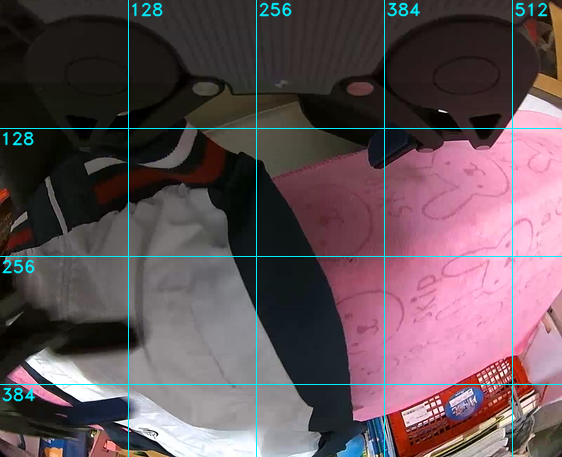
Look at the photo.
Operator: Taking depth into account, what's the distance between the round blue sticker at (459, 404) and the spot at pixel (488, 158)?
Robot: 55.2cm
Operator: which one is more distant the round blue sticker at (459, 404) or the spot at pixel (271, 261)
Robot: The round blue sticker at (459, 404)
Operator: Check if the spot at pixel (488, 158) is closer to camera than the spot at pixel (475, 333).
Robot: Yes
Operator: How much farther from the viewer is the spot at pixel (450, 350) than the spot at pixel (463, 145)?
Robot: 7.5cm
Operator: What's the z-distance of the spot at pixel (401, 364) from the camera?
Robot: 24.9cm
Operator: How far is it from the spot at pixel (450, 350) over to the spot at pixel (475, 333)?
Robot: 4.0cm
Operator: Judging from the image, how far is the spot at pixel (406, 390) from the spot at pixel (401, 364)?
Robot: 15.5cm
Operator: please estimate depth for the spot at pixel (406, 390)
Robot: 33.4cm
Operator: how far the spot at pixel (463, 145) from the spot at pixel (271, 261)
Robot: 19.4cm
